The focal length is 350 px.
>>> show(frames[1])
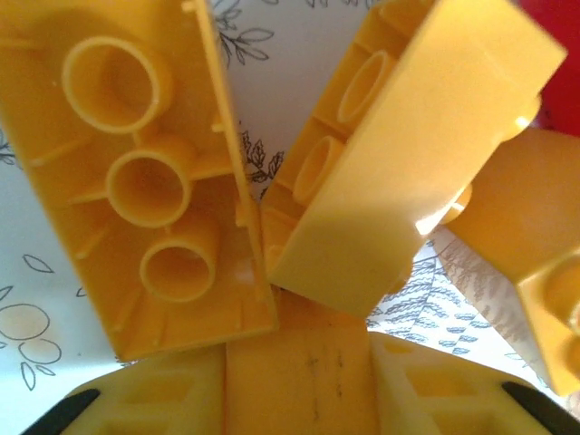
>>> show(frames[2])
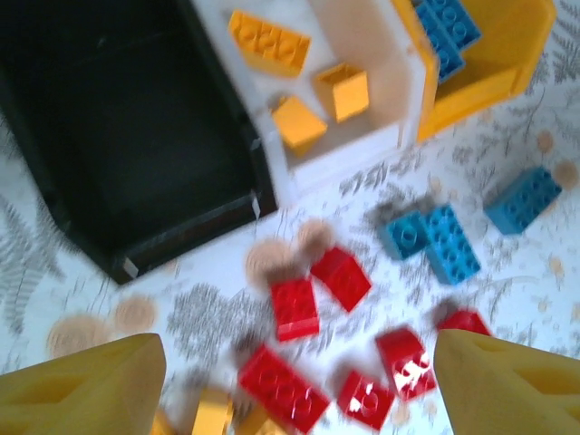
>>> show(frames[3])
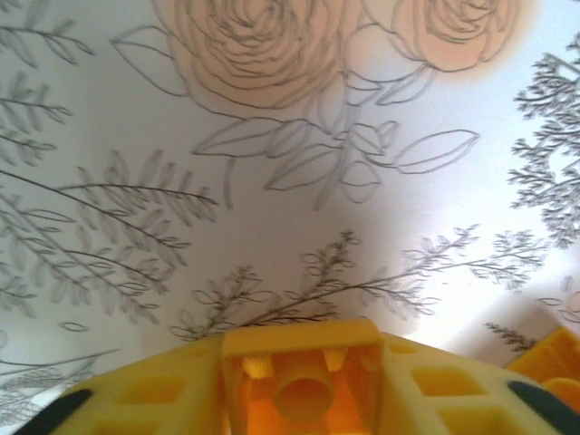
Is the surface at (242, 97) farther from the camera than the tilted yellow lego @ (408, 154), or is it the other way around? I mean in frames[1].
The surface at (242, 97).
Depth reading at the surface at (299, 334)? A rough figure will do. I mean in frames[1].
~76 mm.
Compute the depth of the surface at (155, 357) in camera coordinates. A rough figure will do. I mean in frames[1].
~75 mm.
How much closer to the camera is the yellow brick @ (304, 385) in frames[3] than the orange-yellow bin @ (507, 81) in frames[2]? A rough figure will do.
211 mm.
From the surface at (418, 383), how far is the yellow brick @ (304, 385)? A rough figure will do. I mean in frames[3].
~25 mm.
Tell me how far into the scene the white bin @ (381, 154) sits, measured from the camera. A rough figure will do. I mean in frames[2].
~270 mm.
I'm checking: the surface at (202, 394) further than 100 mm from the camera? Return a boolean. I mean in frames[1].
False
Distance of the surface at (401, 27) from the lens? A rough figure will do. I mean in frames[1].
~63 mm.
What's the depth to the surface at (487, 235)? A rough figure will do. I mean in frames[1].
~62 mm.
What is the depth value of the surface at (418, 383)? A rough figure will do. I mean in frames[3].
~70 mm.
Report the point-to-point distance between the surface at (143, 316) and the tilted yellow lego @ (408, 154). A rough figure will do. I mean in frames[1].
~57 mm.
